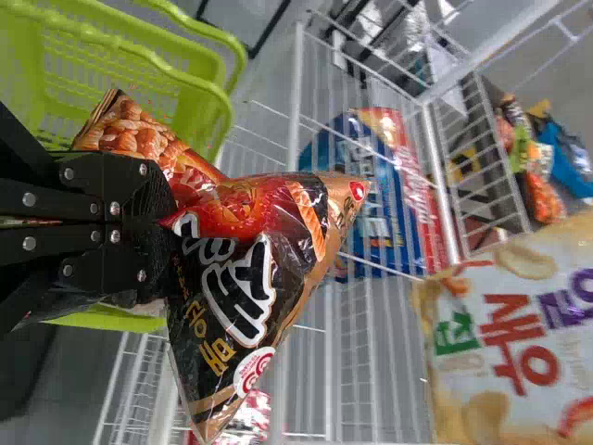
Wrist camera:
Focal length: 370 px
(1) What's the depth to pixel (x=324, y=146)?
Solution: 56.2 cm
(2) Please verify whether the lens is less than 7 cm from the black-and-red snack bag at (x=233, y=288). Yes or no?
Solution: no
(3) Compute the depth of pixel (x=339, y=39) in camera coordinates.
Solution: 251.7 cm
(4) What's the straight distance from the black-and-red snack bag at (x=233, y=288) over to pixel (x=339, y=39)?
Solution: 271.1 cm
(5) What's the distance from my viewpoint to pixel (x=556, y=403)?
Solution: 26.4 cm
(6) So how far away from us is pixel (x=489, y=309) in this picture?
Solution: 31.3 cm
